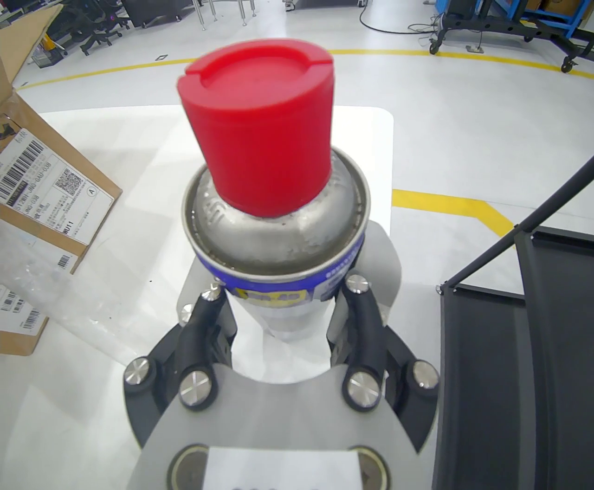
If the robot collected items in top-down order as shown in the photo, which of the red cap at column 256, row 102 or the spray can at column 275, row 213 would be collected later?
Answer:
The spray can.
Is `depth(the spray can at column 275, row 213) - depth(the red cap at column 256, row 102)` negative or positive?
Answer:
Positive.
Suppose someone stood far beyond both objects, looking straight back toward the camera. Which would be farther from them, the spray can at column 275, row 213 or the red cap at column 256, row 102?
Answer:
The red cap.
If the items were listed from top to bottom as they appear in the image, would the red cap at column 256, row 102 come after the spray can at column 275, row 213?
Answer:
No.
